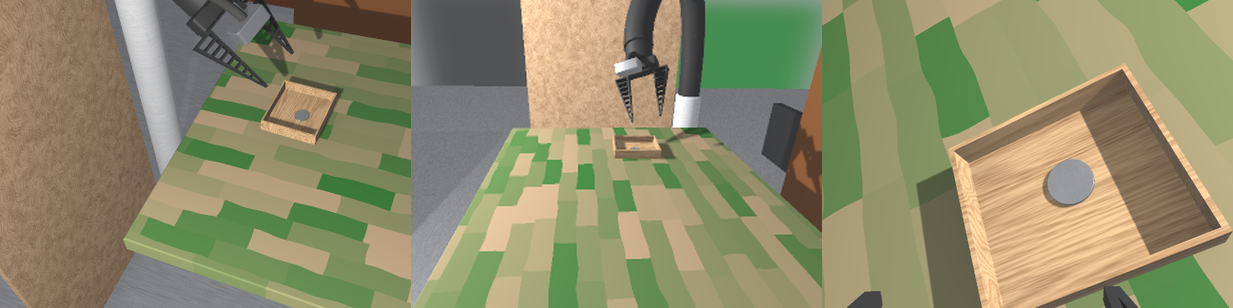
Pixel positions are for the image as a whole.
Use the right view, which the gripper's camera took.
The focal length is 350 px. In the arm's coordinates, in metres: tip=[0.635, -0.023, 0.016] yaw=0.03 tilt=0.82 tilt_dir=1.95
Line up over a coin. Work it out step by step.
Coin: at (1071, 182)
Going straight down, the gripper lands at: (1038, 303)
Error right in the picture ≈ 0.014 m
Error up in the picture ≈ 0.054 m
Picture right, in the arm's axes = (cos(yaw), sin(yaw)) = (cos(0.03), sin(0.03)) = (1.000, 0.030)
Picture up, in the arm's axes = (-sin(yaw), cos(yaw)) = (-0.030, 1.000)
Move = error right × picture right + error up × picture up = 0.014 × (1.000, 0.030) + 0.054 × (-0.030, 1.000) = (0.012, 0.054) m
New position = tip + move = (0.635, -0.023) + (0.012, 0.054) = (0.647, 0.031) m
Distance to move = √(0.012² + 0.054²) = 0.055 m
Lined up before moving (within 0.02 m)? 0.055 ≥ 0.02, so no
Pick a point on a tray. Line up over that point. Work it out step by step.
Tray: at (1096, 229)
Going straight down, the gripper lands at: (1038, 303)
Error right in the picture ≈ 0.023 m
Error up in the picture ≈ 0.030 m
Picture right, in the arm's axes = (cos(yaw), sin(yaw)) = (cos(0.03), sin(0.03)) = (1.000, 0.030)
Picture up, in the arm's axes = (-sin(yaw), cos(yaw)) = (-0.030, 1.000)
Move = error right × picture right + error up × picture up = 0.023 × (1.000, 0.030) + 0.030 × (-0.030, 1.000) = (0.022, 0.031) m
New position = tip + move = (0.635, -0.023) + (0.022, 0.031) = (0.657, 0.008) m
Distance to move = √(0.022² + 0.031²) = 0.038 m
Lined up before moving (within 0.02 m)? 0.038 ≥ 0.02, so no
